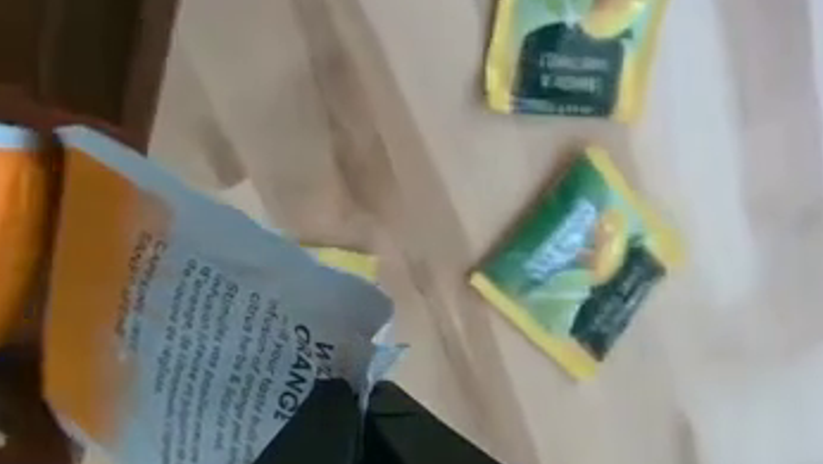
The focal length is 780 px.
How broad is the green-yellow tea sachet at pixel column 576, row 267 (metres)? Roughly 0.064 metres.
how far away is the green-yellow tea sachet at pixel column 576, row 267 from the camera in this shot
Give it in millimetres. Roughly 285 millimetres.
